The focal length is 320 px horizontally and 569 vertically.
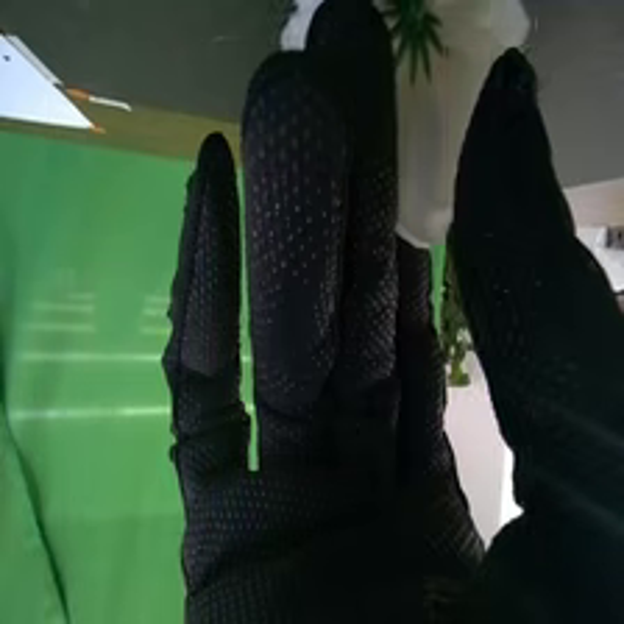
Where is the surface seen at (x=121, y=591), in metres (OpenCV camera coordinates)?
(-0.722, 0.590, 1.160)

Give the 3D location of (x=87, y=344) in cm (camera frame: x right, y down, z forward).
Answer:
(-77.7, 6.5, 106.6)

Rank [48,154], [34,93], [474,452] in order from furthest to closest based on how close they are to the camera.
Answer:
[474,452], [48,154], [34,93]

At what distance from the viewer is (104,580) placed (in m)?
1.138

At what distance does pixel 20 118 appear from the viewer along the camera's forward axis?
0.253 metres

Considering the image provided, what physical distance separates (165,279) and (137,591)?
0.679 metres

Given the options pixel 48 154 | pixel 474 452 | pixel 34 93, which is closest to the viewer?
pixel 34 93

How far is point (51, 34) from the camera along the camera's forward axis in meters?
0.151

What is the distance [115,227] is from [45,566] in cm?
69.3

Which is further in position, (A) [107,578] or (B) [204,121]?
(A) [107,578]

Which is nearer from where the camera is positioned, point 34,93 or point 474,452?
point 34,93

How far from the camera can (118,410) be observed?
3.663 ft

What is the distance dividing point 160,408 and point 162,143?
101.4cm

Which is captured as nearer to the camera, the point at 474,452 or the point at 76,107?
the point at 76,107

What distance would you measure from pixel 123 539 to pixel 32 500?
28.8 centimetres

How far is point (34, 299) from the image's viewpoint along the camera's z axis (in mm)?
1009

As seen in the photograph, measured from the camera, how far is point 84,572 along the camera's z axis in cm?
111.1

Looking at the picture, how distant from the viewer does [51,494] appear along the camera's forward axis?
1.061 metres

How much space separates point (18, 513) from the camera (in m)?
1.029

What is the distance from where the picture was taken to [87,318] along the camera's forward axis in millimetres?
1060

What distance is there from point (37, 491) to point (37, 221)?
1.658 ft

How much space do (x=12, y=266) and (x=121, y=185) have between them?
34.5 centimetres

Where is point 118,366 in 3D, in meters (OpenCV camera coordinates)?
(-0.694, 0.111, 1.103)
